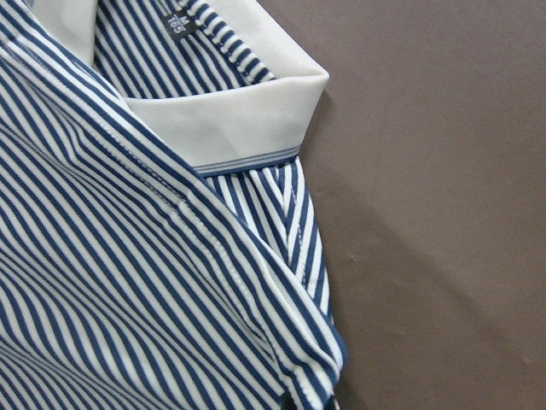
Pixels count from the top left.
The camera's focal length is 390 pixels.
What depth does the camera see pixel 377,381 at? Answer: Estimated at 18.5 cm.
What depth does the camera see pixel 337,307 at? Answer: Estimated at 19.0 cm.
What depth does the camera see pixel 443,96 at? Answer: Estimated at 19.2 cm.
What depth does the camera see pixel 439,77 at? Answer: Estimated at 19.3 cm.
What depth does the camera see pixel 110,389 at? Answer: Estimated at 18.5 cm.
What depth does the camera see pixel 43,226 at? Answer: Estimated at 19.6 cm.
